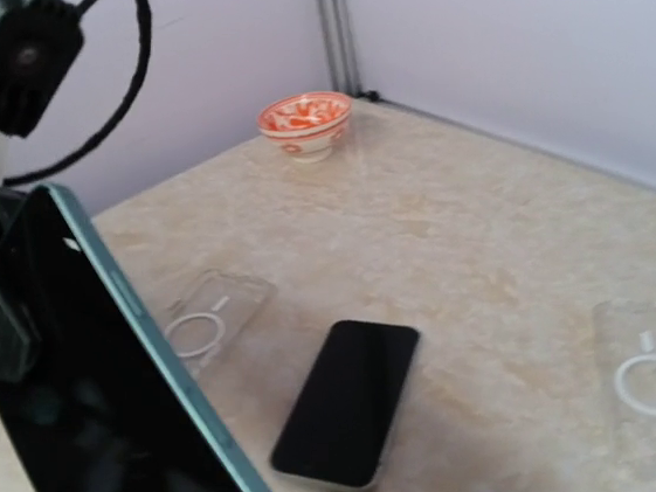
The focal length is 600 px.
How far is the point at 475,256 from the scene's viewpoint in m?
0.514

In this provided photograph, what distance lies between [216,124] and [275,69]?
119 millimetres

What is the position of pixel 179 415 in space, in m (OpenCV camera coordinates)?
(-0.034, 0.039, 0.132)

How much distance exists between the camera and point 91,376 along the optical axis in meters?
0.148

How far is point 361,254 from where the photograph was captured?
546 mm

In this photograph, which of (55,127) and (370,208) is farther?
(55,127)

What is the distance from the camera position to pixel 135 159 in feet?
2.490

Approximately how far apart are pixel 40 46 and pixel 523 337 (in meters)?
0.367

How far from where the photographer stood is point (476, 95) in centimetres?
72.4

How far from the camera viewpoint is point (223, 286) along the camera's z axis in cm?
53.9

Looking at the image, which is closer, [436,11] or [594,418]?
[594,418]

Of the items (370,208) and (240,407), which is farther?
(370,208)

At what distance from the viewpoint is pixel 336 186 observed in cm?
65.8

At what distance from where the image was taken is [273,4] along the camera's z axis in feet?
2.613

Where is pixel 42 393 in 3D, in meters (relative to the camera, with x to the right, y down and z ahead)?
(-0.082, 0.042, 0.157)

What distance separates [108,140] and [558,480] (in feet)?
2.095

